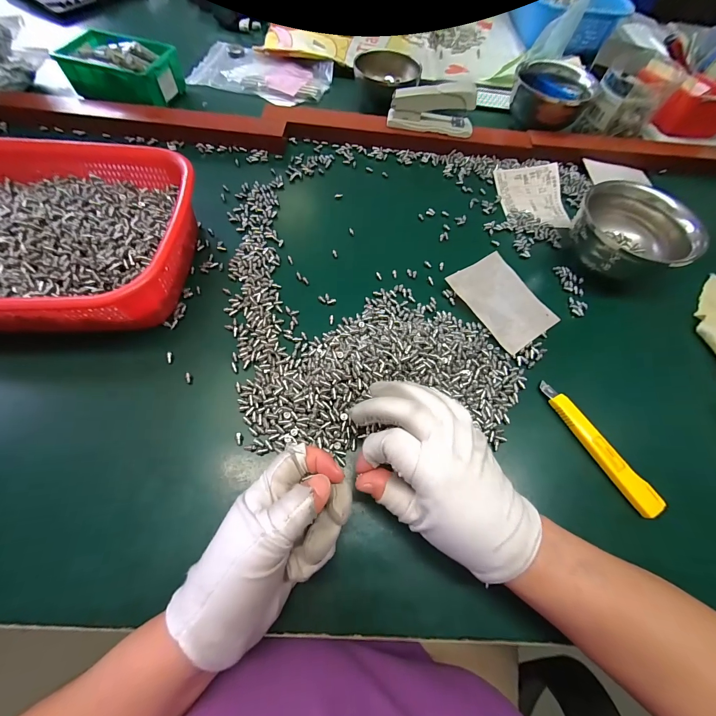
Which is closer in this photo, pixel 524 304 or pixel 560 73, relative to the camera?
pixel 524 304

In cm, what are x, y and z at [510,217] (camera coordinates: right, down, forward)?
(20.7, -19.1, 41.4)

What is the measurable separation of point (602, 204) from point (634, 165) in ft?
0.79

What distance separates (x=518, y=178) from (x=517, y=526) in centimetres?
46.9

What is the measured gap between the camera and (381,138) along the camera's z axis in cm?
46.2

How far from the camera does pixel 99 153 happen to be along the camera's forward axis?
1.143ft

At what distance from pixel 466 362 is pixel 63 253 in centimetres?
38.7

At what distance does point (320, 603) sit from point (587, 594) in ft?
0.56

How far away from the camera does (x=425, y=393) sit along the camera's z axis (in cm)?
22.1

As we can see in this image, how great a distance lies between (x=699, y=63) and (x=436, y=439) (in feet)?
2.79

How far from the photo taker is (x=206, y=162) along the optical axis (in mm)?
430

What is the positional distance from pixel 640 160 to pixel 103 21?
1036 millimetres

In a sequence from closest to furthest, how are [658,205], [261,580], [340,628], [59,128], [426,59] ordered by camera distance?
1. [261,580]
2. [340,628]
3. [658,205]
4. [59,128]
5. [426,59]

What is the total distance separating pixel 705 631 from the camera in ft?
0.60

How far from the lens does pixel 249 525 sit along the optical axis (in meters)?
0.18

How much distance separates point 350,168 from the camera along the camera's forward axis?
44.4cm

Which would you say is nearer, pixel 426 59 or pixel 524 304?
pixel 524 304

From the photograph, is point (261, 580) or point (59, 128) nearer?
point (261, 580)

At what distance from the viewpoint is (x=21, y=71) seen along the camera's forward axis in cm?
46.6

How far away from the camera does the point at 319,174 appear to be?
43.6 cm

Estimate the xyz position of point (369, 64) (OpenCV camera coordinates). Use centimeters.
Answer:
(1.9, -49.7, 51.5)

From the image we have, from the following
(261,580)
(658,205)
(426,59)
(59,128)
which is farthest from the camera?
(426,59)

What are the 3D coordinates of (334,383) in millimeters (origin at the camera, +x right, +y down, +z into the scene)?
(-22, 23, 275)
